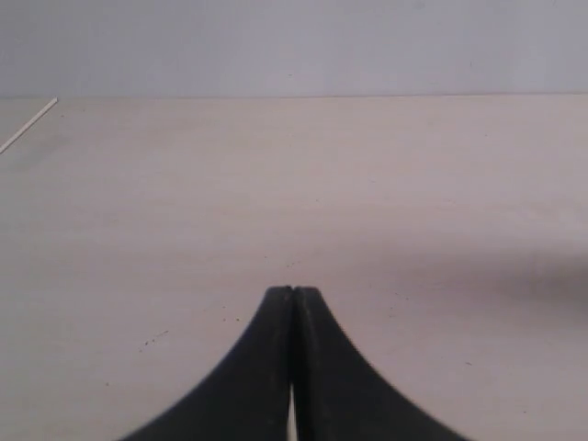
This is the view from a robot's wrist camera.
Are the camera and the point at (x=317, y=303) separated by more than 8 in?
No
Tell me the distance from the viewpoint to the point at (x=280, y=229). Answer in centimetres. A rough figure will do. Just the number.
42
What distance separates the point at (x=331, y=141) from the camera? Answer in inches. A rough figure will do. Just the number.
22
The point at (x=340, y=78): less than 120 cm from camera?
Yes
